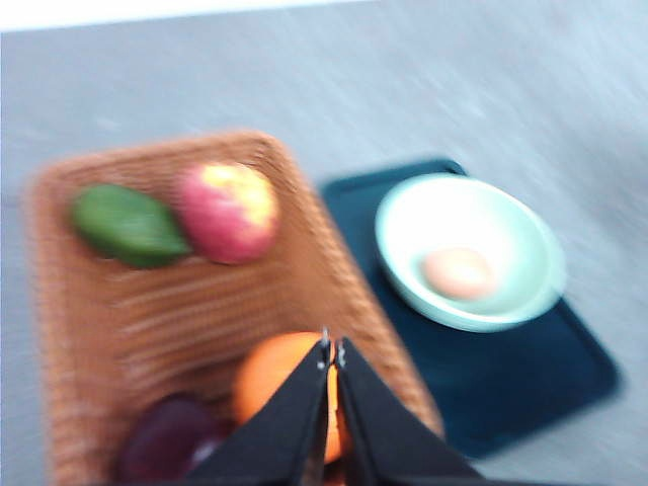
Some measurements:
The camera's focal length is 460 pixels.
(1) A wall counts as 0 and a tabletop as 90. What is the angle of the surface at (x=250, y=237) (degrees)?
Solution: roughly 14 deg
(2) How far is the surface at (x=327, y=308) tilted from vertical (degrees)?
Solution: roughly 24 deg
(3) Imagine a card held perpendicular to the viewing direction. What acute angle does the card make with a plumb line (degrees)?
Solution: roughly 52 deg
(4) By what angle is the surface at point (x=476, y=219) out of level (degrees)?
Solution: roughly 59 deg
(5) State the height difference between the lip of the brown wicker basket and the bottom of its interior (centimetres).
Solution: roughly 5.6 centimetres
